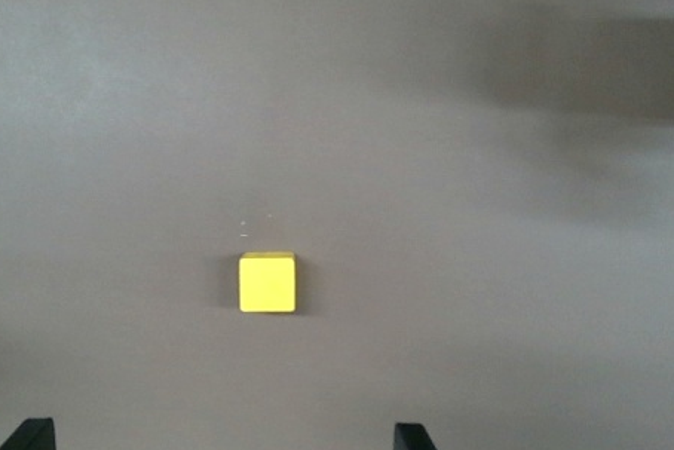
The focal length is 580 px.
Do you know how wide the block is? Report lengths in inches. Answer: 2.2 inches
